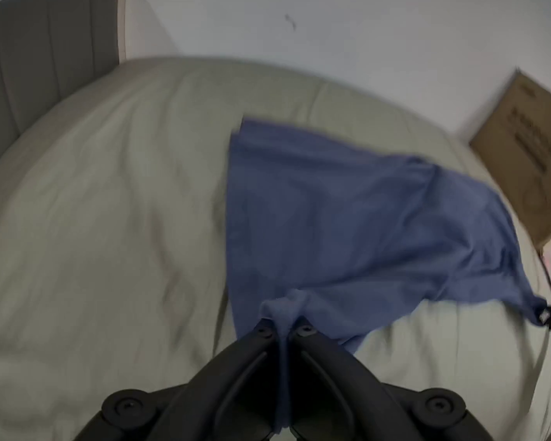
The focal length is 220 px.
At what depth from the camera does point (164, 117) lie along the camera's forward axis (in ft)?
0.956

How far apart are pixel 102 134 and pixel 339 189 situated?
1.116 feet

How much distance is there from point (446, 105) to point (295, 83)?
2.174 feet

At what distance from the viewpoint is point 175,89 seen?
0.364 meters

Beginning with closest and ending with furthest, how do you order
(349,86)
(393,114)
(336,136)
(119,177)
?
(119,177) → (336,136) → (393,114) → (349,86)

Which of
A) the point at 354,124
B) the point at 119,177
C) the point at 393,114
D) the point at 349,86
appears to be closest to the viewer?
the point at 119,177

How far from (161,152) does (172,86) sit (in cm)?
24.3

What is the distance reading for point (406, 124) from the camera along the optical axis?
0.514 metres

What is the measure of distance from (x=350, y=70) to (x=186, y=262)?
2.543 feet

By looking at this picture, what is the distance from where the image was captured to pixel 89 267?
0.142 m

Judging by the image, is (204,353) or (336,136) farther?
(336,136)

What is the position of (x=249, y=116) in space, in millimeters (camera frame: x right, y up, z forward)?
(-43, 169, 331)

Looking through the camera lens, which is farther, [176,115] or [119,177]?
[176,115]

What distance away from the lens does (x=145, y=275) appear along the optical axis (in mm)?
153

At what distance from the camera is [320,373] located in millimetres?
63

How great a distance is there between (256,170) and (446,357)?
27.9cm

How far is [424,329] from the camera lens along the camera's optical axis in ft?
0.549

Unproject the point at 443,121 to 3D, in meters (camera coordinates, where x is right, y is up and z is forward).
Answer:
(0.705, 0.428, 0.692)

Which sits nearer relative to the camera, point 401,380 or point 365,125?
point 401,380

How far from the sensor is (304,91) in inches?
18.25

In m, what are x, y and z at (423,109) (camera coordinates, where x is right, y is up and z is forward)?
(0.583, 0.446, 0.677)

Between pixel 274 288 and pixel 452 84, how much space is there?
98.0cm

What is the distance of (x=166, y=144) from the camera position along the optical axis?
0.824ft
